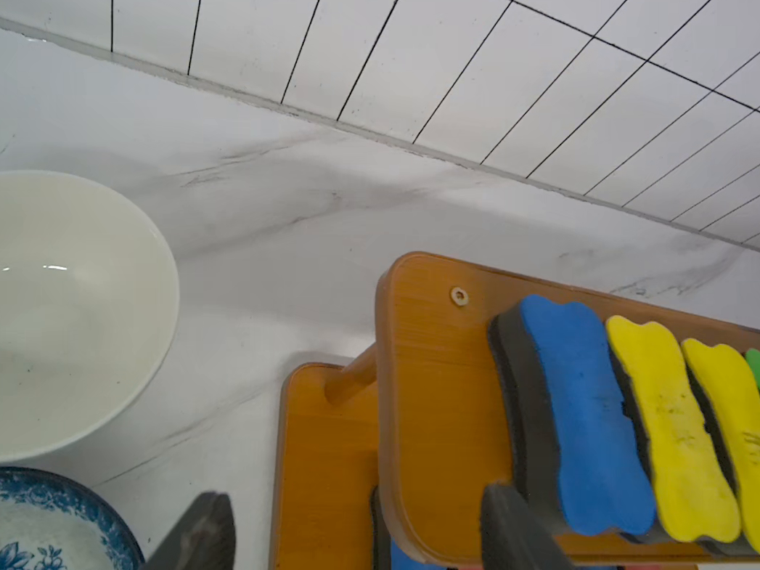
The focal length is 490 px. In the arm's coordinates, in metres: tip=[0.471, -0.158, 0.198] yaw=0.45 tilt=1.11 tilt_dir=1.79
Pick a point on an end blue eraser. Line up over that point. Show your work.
End blue eraser: at (579, 418)
Going straight down, the gripper lands at: (186, 551)
Error right in the image ≈ 0.090 m
Error up in the image ≈ 0.029 m
Image right, in the arm's axes = (cos(yaw), sin(yaw)) = (cos(0.45), sin(0.45)) = (0.900, 0.435)
Image up, in the arm's axes = (-sin(yaw), cos(yaw)) = (-0.435, 0.900)
Move = error right × image right + error up × image up = 0.090 × (0.900, 0.435) + 0.029 × (-0.435, 0.900) = (0.068, 0.065) m
Target = tip + move = (0.471, -0.158) + (0.068, 0.065) = (0.539, -0.093) m
Distance to move = √(0.068² + 0.065²) = 0.094 m
Already lined up (within 0.02 m)? 0.094 ≥ 0.02, so no
